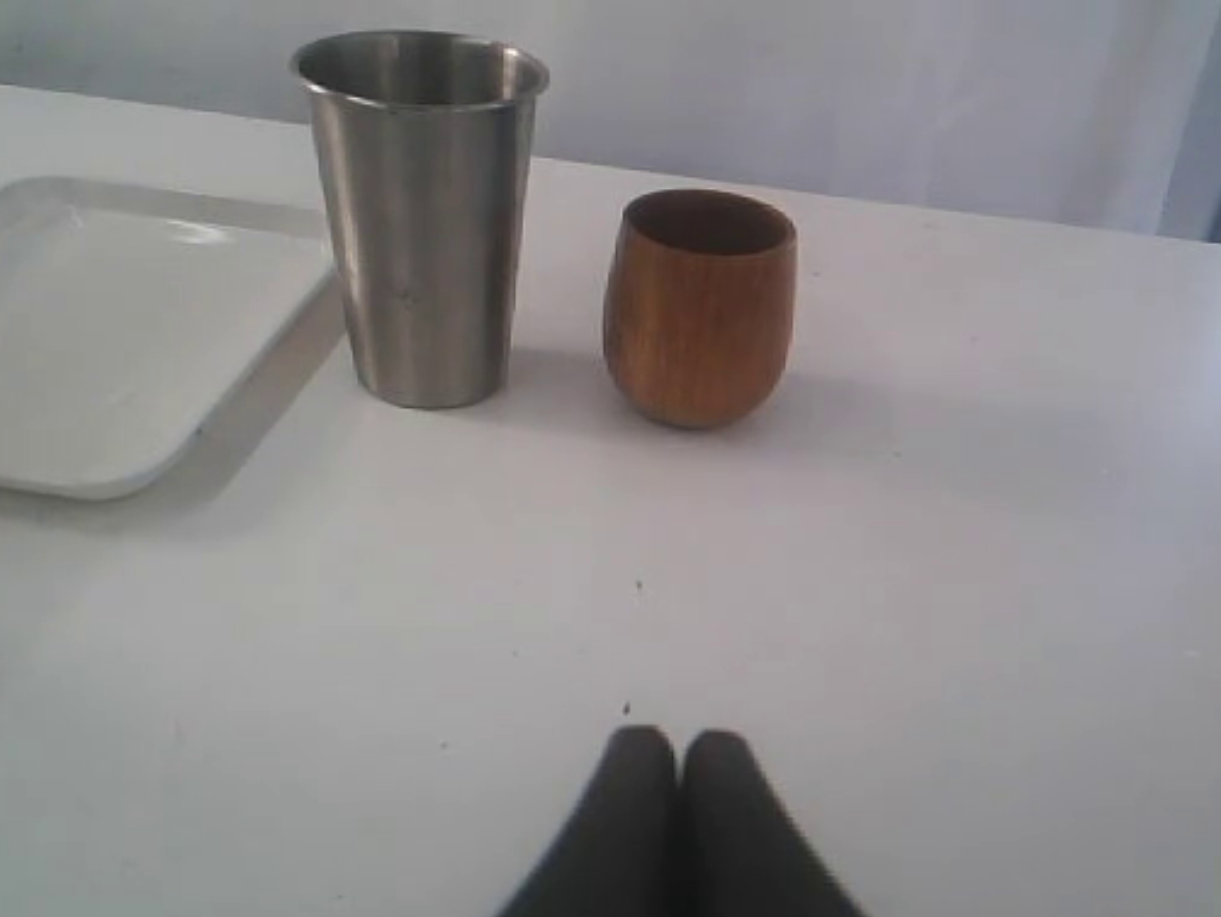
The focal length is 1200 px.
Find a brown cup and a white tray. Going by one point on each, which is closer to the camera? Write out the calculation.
Brown cup: at (699, 305), depth ~ 44.6 cm
White tray: at (76, 317), depth ~ 52.2 cm
Depths: 44.6 < 52.2
Answer: brown cup
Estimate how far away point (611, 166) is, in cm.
76.7
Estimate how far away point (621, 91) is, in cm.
74.0
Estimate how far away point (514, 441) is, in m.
0.476
